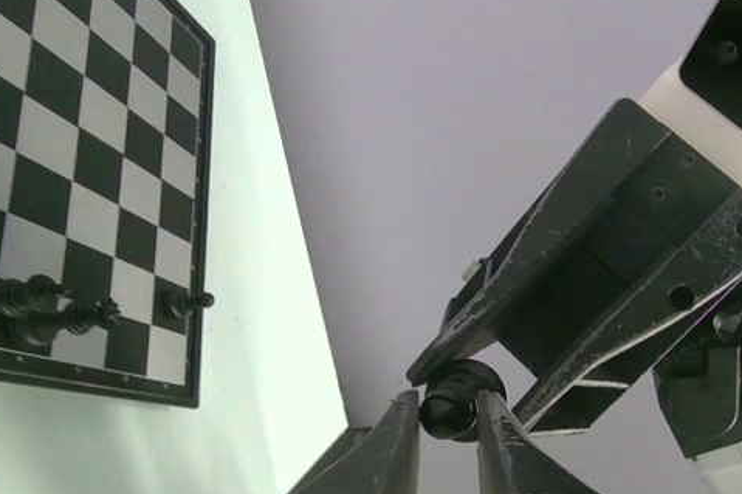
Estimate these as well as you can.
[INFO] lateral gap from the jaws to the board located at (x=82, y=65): 23 centimeters left
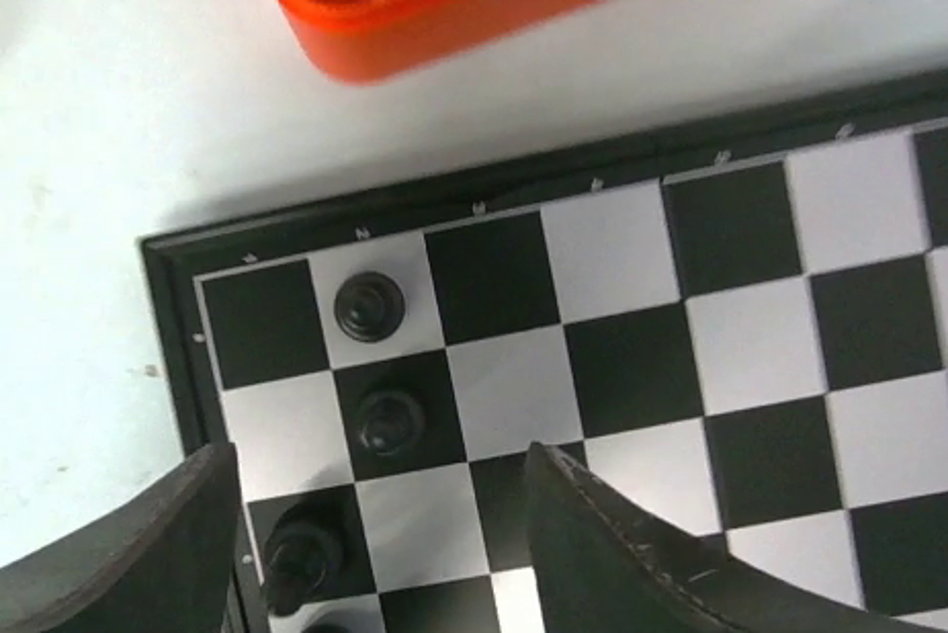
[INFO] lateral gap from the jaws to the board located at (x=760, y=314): 11 centimeters right
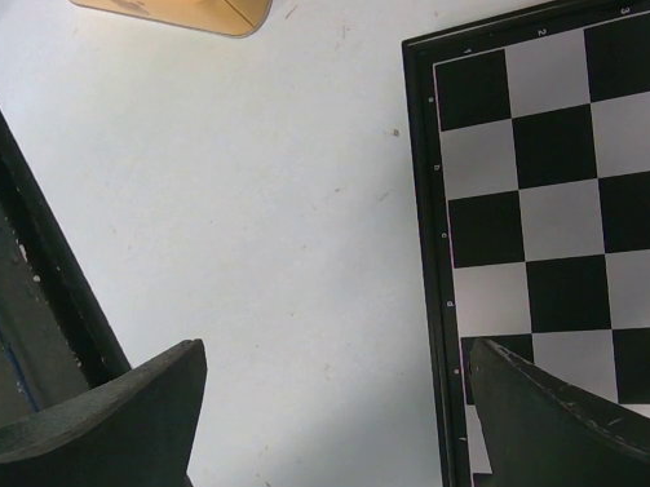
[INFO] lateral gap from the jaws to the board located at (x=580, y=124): 11 centimeters right
